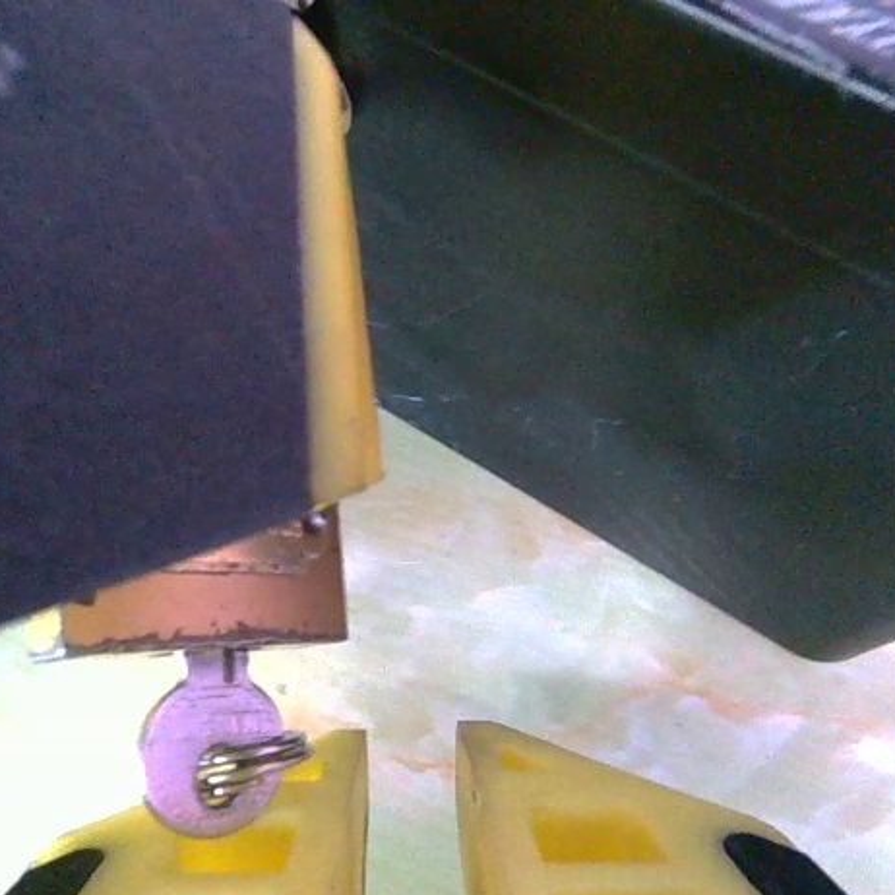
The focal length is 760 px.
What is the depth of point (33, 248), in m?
0.032
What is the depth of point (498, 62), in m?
0.076
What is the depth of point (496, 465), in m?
0.136
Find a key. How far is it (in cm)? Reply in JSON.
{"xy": [204, 746], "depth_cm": 7.2}
